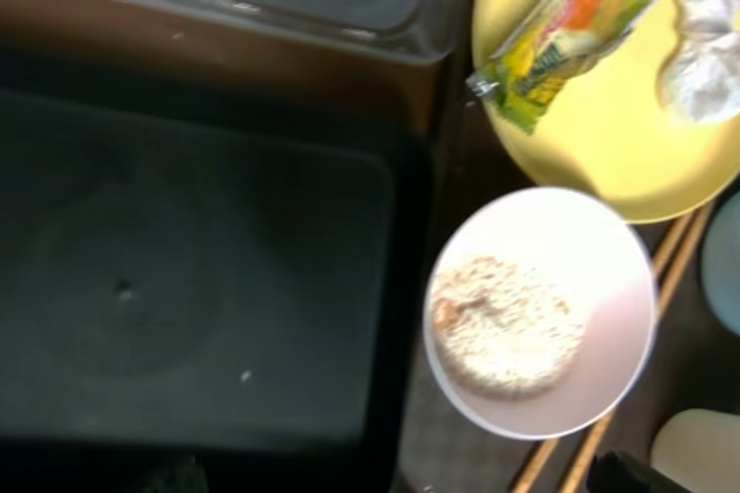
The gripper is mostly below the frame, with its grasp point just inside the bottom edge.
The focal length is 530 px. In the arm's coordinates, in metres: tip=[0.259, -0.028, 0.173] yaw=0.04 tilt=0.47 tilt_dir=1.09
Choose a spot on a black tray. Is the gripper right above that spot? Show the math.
Black tray: at (116, 278)
Where the gripper would land: (307, 339)
Gap right in the picture: about -0.089 m
Gap up in the picture: about 0.031 m
Picture right, in the arm's axes = (cos(yaw), sin(yaw)) = (cos(0.04), sin(0.04)) = (0.999, 0.040)
Picture up, in the arm's axes = (-sin(yaw), cos(yaw)) = (-0.040, 0.999)
Move = gap right * picture right + gap up * picture up = -0.089 * (0.999, 0.040) + 0.031 * (-0.040, 0.999) = (-0.090, 0.027) m
Goal = tip + move = (0.259, -0.028) + (-0.090, 0.027) = (0.169, -0.001) m
Length of the move = sqrt((-0.090)^2 + 0.027^2) = 0.094 m
Lined up (within 0.02 m)? 0.094 >= 0.02, so no
